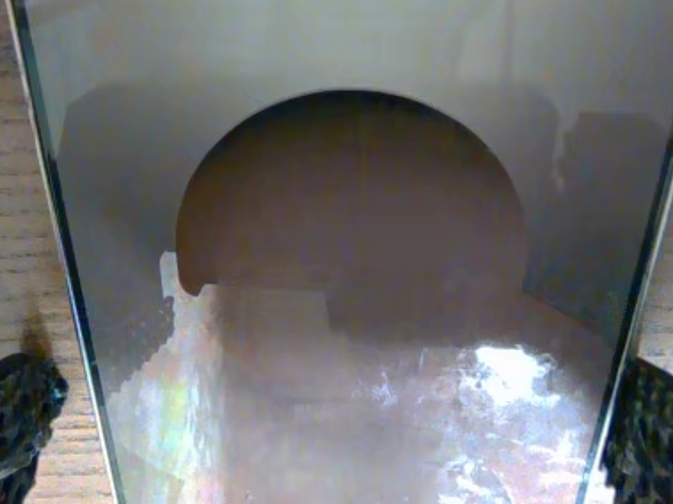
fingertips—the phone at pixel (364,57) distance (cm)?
around 5.5 cm

